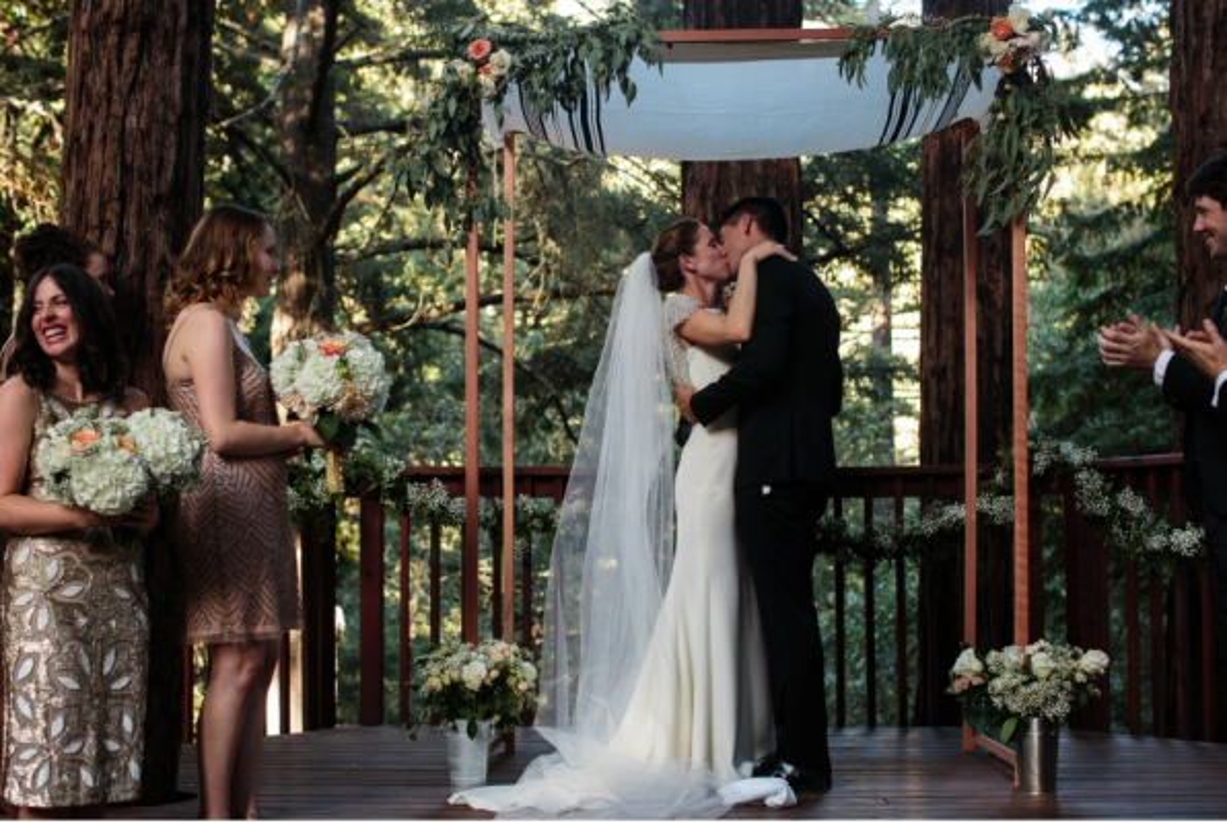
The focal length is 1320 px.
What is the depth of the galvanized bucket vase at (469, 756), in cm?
466.8
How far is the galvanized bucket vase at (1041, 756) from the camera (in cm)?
457.0
